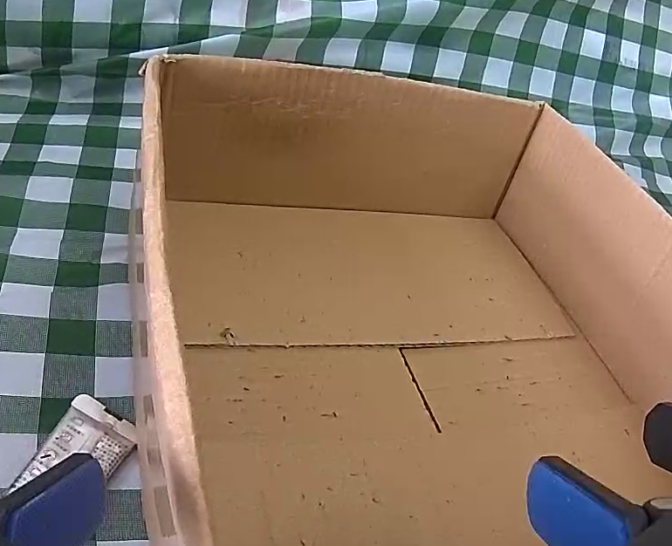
Distance, the spot at pixel column 634, row 255 to the spot at pixel column 353, row 208? (Unit: centimeters)
=> 19.7 cm.
The spot at pixel column 498, row 51 is how far from the spot at pixel column 11, row 194? (Unit: centimeters)
=> 50.8 cm.
For the spot at pixel column 630, row 121 and the spot at pixel column 353, row 208, whose distance to the camera is larger?
=> The spot at pixel column 630, row 121.
does the spot at pixel column 11, row 194 exceed 50 cm in distance from the camera
(yes/no)
=> No.
Quick one: depth of the spot at pixel column 498, row 51? (Unit: centimeters)
=> 66.3 cm.
How far into the scene is the spot at pixel column 544, row 165, counting from the camera? (Unit: centimeters)
=> 45.0 cm.
